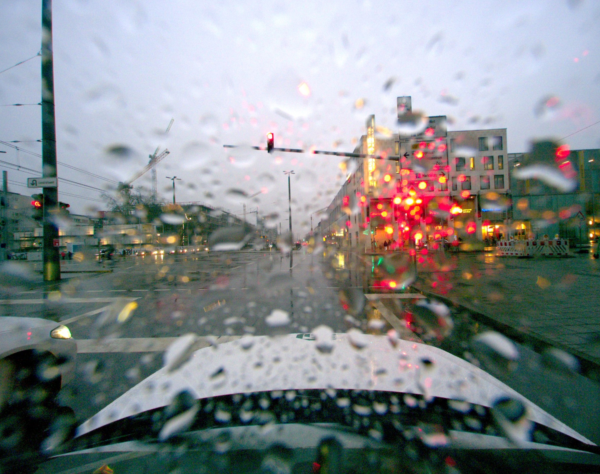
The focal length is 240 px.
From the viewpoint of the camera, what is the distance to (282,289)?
775 centimetres

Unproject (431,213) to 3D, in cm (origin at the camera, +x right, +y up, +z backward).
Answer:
(2431, 433, -4357)

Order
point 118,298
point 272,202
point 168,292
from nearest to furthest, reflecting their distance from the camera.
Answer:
point 118,298, point 168,292, point 272,202

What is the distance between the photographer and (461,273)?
30.7ft

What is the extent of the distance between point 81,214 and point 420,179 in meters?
15.0

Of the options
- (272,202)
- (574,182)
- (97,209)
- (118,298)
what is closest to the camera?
(118,298)

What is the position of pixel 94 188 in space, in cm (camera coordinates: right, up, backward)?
(-914, 216, -1147)

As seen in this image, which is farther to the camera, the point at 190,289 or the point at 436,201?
the point at 436,201

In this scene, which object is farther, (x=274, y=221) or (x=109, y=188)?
(x=274, y=221)

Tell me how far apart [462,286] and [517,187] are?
179ft

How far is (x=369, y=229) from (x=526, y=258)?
3023 centimetres

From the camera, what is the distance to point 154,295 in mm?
7323

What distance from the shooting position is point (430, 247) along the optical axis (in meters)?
26.1

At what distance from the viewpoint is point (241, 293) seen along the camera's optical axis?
739 centimetres

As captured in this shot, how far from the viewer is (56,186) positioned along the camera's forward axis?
35.0ft

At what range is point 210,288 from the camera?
26.8ft

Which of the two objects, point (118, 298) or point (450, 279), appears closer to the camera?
point (118, 298)

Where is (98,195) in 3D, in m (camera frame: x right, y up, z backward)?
(-9.14, 1.86, -11.67)

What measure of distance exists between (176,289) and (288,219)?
32.3 metres

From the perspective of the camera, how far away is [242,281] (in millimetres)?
9387

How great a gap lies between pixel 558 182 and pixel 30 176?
7037 centimetres

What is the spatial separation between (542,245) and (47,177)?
83.7ft

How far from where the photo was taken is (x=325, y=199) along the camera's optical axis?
56.2 metres
